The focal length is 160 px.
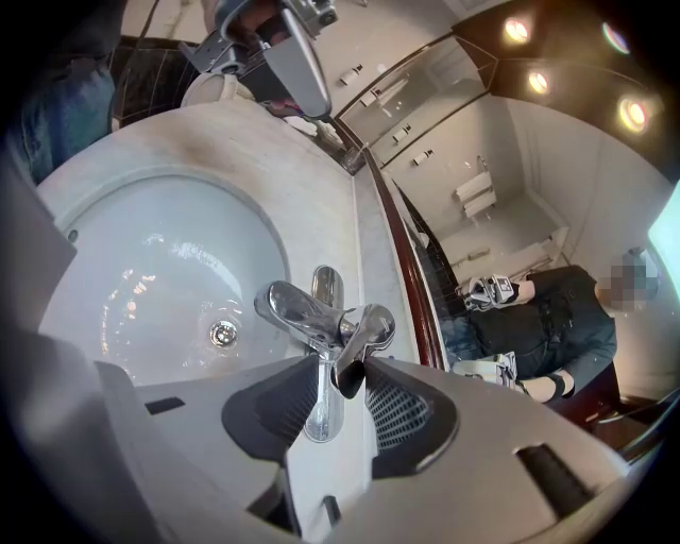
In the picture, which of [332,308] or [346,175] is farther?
[346,175]

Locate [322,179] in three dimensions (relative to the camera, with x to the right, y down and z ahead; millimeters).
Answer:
(-63, -317, 479)

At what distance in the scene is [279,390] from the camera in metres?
0.062

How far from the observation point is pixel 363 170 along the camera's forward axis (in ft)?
2.207

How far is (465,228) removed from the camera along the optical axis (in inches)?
59.52

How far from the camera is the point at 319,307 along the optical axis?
0.506 feet

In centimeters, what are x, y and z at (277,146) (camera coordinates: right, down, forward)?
(-19.4, -39.3, 39.0)

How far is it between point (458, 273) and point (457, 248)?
305mm

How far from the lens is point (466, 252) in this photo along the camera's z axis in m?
1.447

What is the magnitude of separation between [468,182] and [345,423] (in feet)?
5.859

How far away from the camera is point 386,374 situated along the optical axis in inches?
3.20

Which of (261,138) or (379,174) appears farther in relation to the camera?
(379,174)

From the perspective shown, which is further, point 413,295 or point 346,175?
point 346,175

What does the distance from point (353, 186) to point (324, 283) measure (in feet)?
1.862

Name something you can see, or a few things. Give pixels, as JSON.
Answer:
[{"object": "drain", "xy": [223, 333]}]

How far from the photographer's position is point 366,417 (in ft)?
0.679

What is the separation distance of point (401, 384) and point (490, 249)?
1905mm

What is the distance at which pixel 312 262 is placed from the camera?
0.289 metres
